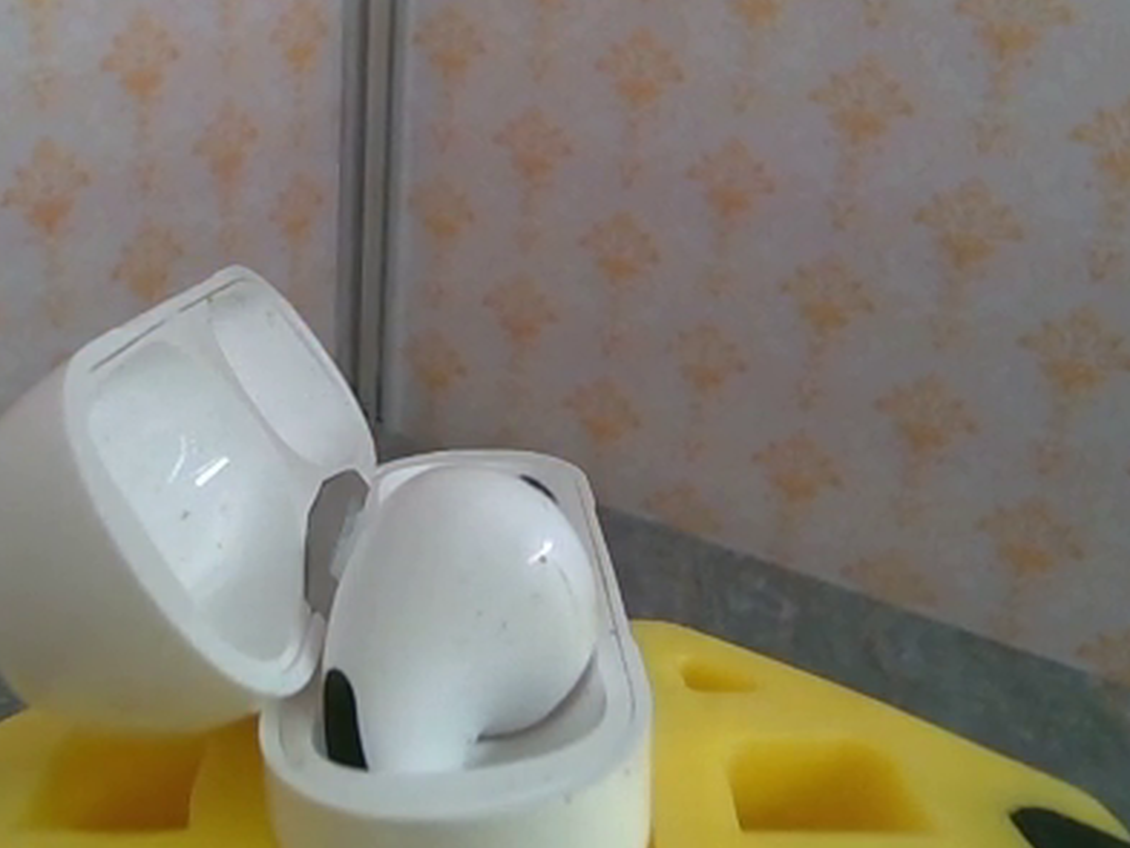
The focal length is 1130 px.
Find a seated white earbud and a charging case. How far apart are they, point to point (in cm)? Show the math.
Seated white earbud: pixel (461, 636), depth ≈ 6.0 cm
Charging case: pixel (136, 498), depth ≈ 6.0 cm
Offset across the image ≈ 1.9 cm
Depth offset = 6.0 - 6.0 = 0.0 cm
Distance = √(offset across the image² + depth offset²) = √(1.9² + 0.0²) = 1.9 cm
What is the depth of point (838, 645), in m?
0.630
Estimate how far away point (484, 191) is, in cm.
81.1
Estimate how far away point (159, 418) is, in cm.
6.8
